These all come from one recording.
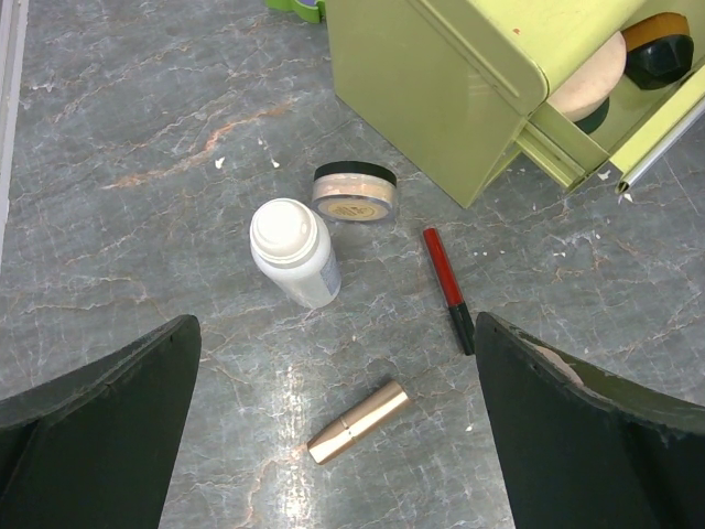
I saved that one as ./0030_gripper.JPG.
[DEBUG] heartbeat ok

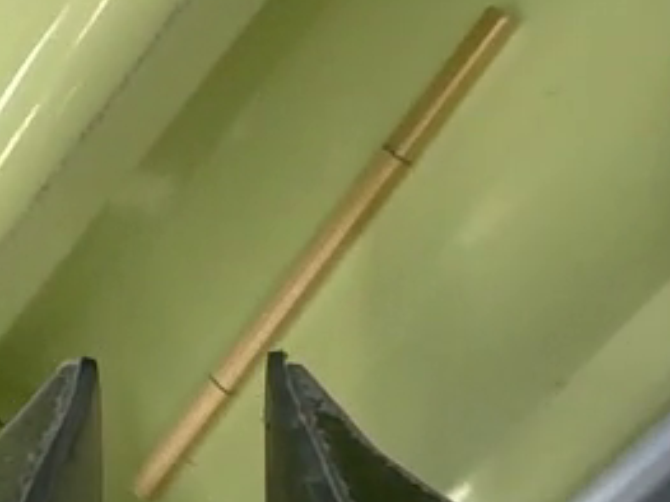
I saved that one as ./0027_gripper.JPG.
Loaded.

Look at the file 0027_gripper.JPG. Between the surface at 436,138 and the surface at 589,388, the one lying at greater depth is the surface at 436,138.
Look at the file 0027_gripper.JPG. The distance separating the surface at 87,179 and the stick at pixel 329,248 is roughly 0.075 metres.
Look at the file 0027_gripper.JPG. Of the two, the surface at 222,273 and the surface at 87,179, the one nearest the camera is the surface at 87,179.
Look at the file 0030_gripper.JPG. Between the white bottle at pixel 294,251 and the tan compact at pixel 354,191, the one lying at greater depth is the tan compact.
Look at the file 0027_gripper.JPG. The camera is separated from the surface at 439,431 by 0.253 metres.
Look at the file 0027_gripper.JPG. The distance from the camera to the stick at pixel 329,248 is 0.271 metres.
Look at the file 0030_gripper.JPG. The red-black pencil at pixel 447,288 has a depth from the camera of 0.360 metres.
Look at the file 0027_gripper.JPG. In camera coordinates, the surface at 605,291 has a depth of 0.239 metres.
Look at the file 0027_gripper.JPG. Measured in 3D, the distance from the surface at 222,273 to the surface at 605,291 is 0.099 metres.
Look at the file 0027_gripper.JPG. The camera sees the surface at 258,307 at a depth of 0.281 metres.
